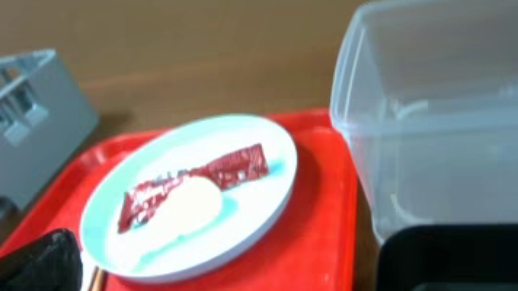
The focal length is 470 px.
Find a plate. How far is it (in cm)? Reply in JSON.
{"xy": [202, 140], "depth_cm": 45.4}
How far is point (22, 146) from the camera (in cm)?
47.4
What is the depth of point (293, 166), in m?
0.377
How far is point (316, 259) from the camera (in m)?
0.317
